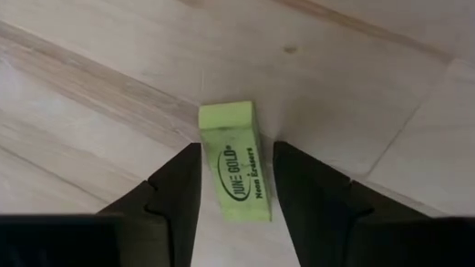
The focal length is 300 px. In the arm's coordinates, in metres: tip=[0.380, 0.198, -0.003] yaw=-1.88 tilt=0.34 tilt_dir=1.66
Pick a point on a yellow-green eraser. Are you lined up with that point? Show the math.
Yellow-green eraser: pixel (228, 126)
Going straight down, the gripper lands at: (236, 154)
Offset right in the picture ~ -0.001 m
Offset up in the picture ~ 0.017 m
Picture right, in the arm's axes = (cos(yaw), sin(yaw)) = (cos(-1.88), sin(-1.88)) = (-0.304, -0.953)
Picture up, in the arm's axes = (-sin(yaw), cos(yaw)) = (0.953, -0.304)
Move = offset right * picture right + offset up * picture up = -0.001 * (-0.304, -0.953) + 0.017 * (0.953, -0.304) = (0.017, -0.004) m
Goal = tip + move = (0.380, 0.198) + (0.017, -0.004) = (0.397, 0.194) m
Length of the move = sqrt(0.017**2 + (-0.004)**2) = 0.017 m
Lined up (within 0.02 m)? 0.017 < 0.02, so yes
